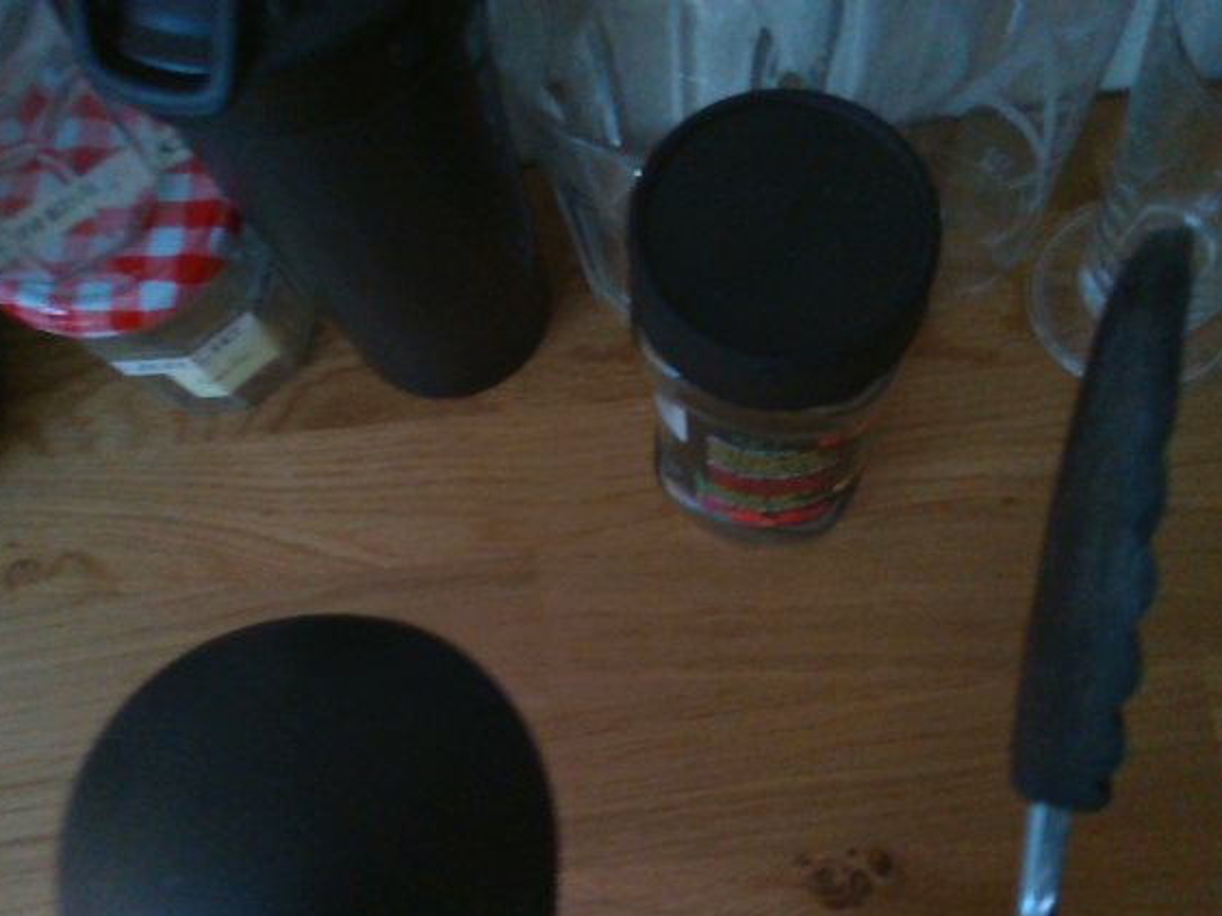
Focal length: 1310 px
Estimate the distance that separates the dark-lidded jar at (782,211) and the red checked lid at (146,283).
a. 10.9 cm
b. 49.0 cm
c. 18.0 cm
d. 29.7 cm
Answer:
c
Which sits in front relative to the camera, the dark-lidded jar at (782,211) or the red checked lid at (146,283)?
a. the dark-lidded jar
b. the red checked lid
Answer:
a
How wide do my fingers need to spread to hold the dark-lidded jar at (782,211)?
a. 6.1 cm
b. 24.9 cm
c. 12.3 cm
d. 3.0 cm
Answer:
a
